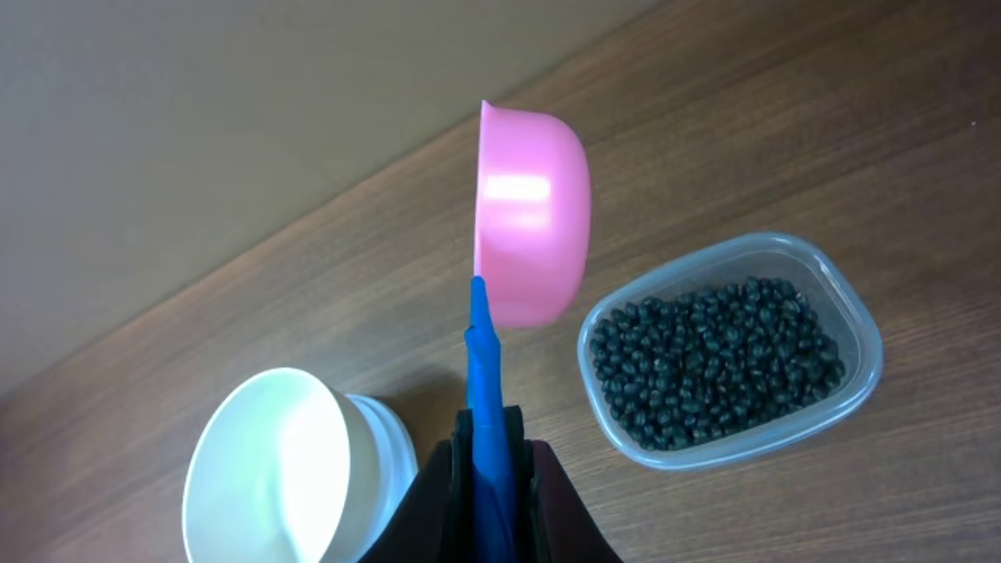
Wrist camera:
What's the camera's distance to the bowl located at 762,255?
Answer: 31.6 centimetres.
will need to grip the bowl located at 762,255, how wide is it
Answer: 16.1 centimetres.
